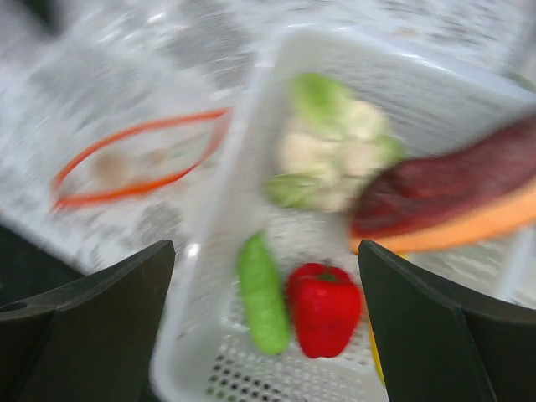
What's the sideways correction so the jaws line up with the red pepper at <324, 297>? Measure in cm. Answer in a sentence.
The left/right gap between the gripper fingers and the red pepper at <324, 297> measures 5.2 cm to the right.

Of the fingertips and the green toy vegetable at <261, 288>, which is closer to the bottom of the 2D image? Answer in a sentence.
The green toy vegetable at <261, 288> is nearer the bottom of the 2D image than the fingertips.

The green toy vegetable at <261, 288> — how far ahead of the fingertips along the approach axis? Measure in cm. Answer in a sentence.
Looking down the gripper's axis, the fingertips are behind the green toy vegetable at <261, 288> by 6.5 cm.

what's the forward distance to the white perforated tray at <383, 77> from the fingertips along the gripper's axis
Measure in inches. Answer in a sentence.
The along-axis distance from the fingertips to the white perforated tray at <383, 77> works out to 7.0 in.

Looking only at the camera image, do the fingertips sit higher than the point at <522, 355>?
Yes.

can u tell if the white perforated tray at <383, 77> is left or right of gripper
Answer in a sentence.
Compared with the jaws, the white perforated tray at <383, 77> is off to the right.

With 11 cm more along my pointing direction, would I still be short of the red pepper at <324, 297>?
no

